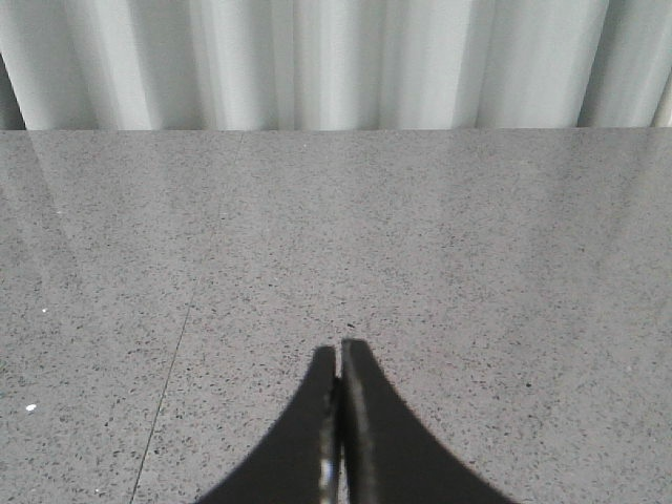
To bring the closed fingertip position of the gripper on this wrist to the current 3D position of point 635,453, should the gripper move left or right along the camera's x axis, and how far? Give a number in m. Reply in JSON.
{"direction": "right", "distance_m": 0.173}

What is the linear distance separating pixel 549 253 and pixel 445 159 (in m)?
0.194

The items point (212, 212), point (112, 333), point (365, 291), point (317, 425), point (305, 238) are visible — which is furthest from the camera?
point (212, 212)

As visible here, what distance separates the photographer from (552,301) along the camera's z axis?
0.407m

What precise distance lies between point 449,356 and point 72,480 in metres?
0.241

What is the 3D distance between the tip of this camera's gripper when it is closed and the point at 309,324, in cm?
26.9

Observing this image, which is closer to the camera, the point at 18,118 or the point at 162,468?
the point at 162,468

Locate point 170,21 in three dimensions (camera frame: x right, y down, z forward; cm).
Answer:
(-19.1, -25.8, 61.6)

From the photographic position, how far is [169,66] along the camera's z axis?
64.0 centimetres

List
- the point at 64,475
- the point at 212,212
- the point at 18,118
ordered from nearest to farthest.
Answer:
the point at 64,475 → the point at 212,212 → the point at 18,118

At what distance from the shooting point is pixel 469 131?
0.669 m

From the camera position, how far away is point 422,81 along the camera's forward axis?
0.659m

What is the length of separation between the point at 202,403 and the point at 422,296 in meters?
0.184

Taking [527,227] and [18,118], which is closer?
[527,227]

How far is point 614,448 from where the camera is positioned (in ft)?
0.998

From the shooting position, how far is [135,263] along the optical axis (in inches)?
17.42

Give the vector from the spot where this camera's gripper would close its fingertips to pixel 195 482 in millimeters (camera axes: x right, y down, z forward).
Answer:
(-78, 101, 169)

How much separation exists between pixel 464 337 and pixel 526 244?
14.1cm

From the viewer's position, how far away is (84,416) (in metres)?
0.319

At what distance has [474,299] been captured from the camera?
16.07 inches

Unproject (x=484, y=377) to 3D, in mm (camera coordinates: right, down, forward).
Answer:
(101, 91, 345)

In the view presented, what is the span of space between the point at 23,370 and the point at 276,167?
0.327 m

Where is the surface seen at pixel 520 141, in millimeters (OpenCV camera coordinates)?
(234, -123, 648)

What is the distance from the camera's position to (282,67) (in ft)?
2.143

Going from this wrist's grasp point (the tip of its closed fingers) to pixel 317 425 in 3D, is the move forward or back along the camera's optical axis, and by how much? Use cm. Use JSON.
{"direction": "back", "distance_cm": 3.7}

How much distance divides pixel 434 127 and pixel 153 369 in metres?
0.487

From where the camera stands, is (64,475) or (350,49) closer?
(64,475)
